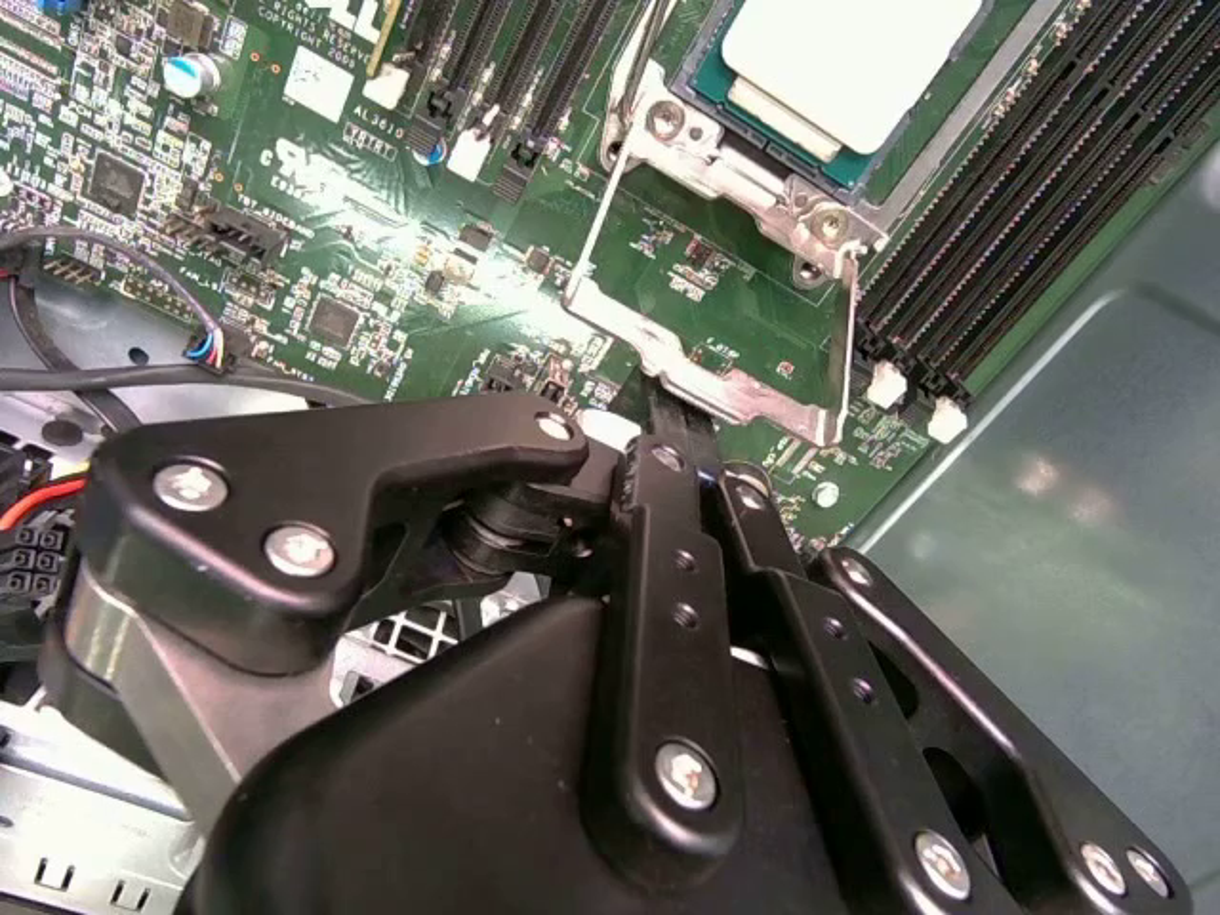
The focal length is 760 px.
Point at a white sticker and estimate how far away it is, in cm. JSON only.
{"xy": [319, 84], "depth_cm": 17.0}
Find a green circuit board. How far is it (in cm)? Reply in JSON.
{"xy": [412, 286], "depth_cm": 19.5}
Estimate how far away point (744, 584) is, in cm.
10.6
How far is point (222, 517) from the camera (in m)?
0.068
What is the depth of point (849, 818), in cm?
7.0
